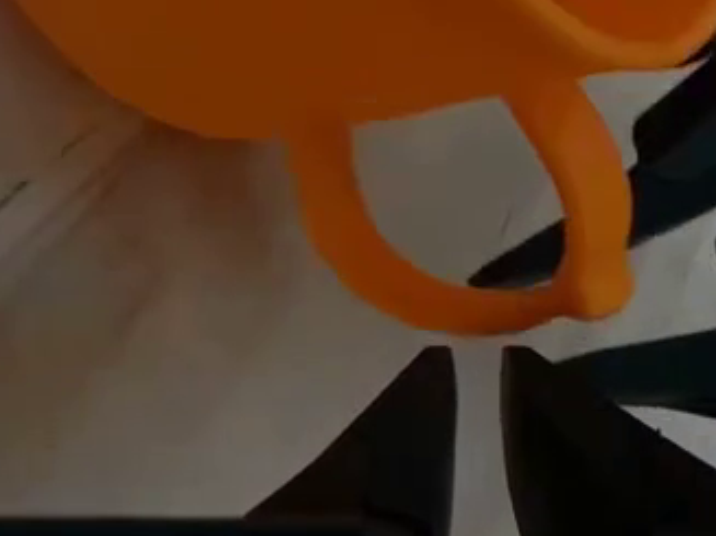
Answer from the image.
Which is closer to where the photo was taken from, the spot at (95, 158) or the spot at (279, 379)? spot at (95, 158)
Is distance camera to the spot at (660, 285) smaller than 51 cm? yes
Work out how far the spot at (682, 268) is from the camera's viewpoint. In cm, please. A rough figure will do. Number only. 27
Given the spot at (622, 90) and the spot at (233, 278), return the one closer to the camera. spot at (233, 278)
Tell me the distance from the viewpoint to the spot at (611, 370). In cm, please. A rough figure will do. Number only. 12
